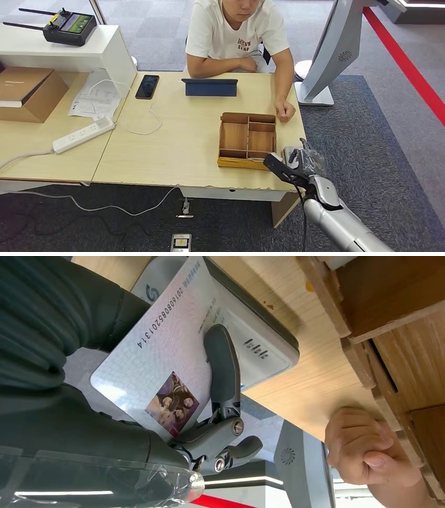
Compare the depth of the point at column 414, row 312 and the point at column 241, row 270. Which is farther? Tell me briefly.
The point at column 241, row 270.
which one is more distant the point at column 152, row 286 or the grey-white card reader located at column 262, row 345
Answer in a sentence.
My answer is the grey-white card reader located at column 262, row 345.
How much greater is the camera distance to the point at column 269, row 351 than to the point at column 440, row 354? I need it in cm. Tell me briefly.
by 5.2 cm
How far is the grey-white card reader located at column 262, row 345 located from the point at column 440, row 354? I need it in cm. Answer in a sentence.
The distance is about 9.8 cm.
